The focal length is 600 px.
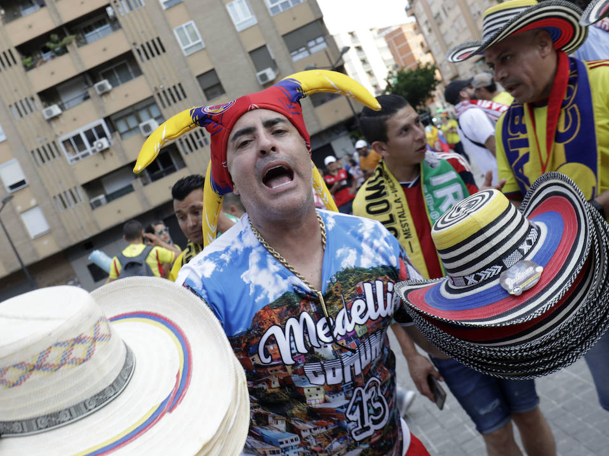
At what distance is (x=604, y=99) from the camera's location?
2.93m

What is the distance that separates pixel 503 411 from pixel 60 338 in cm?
268

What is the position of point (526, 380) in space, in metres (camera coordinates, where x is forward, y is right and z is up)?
(3.45, 1.28, -0.88)

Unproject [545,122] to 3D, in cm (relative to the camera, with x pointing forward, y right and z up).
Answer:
(310, 126, 55)

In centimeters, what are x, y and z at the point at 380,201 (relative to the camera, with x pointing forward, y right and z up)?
(402, 51, 18)

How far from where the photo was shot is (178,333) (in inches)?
77.8

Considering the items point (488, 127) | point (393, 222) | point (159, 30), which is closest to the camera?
point (393, 222)

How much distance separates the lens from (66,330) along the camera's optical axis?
157 cm

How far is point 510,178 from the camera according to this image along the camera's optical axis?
11.6ft

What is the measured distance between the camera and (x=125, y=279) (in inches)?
82.0

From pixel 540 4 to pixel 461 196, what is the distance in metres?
1.23

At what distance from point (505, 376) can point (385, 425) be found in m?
0.64

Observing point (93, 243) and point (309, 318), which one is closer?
point (309, 318)

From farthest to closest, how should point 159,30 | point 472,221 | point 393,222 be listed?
point 159,30
point 393,222
point 472,221

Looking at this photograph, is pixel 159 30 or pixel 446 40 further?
pixel 446 40

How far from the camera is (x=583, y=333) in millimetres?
2077

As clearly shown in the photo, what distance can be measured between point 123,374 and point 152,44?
3307 centimetres

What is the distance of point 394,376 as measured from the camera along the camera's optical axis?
2.80 m

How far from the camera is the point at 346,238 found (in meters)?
2.62

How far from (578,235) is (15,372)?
1845 millimetres

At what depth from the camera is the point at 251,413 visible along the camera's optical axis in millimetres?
2486

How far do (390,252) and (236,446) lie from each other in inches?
49.0

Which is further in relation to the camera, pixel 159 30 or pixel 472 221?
pixel 159 30
